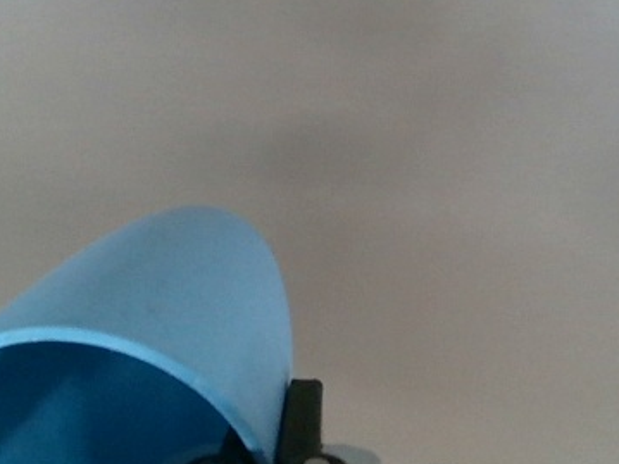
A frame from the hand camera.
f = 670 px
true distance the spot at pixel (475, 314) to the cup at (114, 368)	311 mm
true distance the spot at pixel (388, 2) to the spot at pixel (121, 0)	184 mm
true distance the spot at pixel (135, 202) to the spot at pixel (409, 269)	209 mm
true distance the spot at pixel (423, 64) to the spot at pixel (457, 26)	31 mm
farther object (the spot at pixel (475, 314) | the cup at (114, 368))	the spot at pixel (475, 314)
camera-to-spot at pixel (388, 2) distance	393 mm
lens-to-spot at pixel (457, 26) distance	387 mm
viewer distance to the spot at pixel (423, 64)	402 mm
